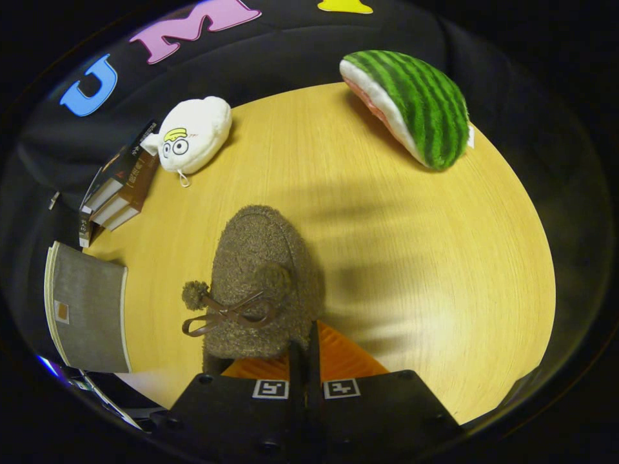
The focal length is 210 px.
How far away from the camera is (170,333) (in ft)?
0.702

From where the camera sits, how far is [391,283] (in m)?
0.180

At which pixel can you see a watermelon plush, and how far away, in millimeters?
[410, 106], 162 millimeters

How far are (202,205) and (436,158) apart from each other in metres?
0.343

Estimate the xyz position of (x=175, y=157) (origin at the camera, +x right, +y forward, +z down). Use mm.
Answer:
(-238, 300, -156)

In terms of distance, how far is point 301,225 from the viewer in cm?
23.8

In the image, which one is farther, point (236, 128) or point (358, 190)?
point (236, 128)

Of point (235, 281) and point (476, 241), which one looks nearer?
point (235, 281)

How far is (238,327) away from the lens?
10.4 cm

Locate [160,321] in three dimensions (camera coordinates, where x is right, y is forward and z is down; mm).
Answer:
(-222, 228, 150)

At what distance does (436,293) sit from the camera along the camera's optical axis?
16.2 cm

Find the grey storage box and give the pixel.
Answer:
(88, 309)

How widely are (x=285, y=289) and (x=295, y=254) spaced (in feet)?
0.100

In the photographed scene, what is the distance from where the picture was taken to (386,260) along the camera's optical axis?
0.192 meters

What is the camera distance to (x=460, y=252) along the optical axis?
0.565 feet

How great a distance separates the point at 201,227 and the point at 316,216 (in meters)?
0.176

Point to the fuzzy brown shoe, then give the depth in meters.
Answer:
(262, 283), 0.121 meters

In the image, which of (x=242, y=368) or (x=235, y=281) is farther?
(x=235, y=281)

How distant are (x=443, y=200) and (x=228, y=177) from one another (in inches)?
12.51

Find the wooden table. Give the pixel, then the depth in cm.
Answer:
(436,258), 17.8 cm

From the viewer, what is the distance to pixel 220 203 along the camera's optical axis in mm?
299

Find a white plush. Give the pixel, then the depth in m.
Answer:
[195,132], 0.294 m
